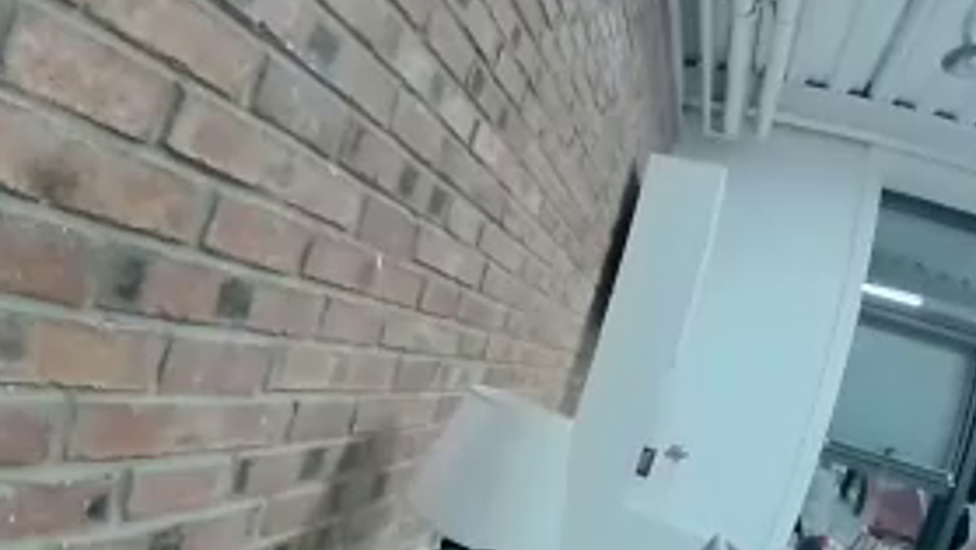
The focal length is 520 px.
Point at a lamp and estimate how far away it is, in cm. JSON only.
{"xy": [491, 485], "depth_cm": 59.9}
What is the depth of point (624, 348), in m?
1.676
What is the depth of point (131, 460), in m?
0.373
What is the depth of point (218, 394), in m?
0.443
